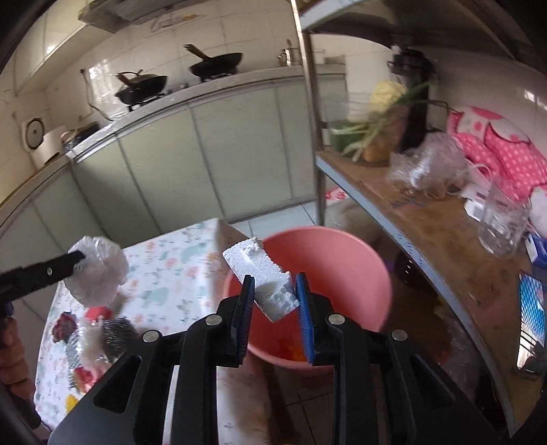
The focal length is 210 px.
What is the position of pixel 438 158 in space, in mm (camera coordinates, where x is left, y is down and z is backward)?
(-246, -101, -233)

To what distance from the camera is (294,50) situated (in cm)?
90.9

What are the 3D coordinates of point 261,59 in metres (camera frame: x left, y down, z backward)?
(0.094, -1.175, -1.141)

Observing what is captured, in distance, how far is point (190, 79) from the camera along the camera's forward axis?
3.668 feet

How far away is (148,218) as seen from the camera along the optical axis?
1.054 metres

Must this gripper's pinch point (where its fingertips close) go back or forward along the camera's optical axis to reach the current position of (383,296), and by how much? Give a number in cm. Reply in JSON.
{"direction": "forward", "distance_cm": 10.7}

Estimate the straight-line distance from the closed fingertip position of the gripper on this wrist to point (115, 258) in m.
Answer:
0.129

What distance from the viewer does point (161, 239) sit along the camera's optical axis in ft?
1.296

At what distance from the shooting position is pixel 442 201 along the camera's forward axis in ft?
0.945

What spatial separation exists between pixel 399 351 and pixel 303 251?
0.313 metres

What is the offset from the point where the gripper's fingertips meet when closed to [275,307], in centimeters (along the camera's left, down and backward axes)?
(0.1, 1.2, 0.9)

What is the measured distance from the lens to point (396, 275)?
2.072ft

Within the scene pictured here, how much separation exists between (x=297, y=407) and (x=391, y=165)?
68.9 cm

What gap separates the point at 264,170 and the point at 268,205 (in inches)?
8.72

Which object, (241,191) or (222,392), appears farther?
(241,191)

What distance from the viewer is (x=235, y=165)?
1016 mm

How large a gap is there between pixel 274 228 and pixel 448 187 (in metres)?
0.927

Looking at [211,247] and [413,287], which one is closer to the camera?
[211,247]

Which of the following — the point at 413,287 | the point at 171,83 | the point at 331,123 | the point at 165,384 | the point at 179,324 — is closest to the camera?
the point at 165,384

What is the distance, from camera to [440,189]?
0.279 m

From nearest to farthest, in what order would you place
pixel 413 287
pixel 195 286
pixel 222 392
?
pixel 222 392, pixel 195 286, pixel 413 287

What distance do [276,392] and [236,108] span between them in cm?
110.4

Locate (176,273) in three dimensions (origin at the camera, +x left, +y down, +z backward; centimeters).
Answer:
(16.9, 8.2, -33.1)

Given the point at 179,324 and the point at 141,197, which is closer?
the point at 179,324

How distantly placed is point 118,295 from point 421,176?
568 millimetres

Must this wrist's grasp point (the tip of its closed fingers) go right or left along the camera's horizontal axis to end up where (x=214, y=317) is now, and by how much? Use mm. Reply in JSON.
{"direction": "left", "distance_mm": 26}

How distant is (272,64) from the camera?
1178mm
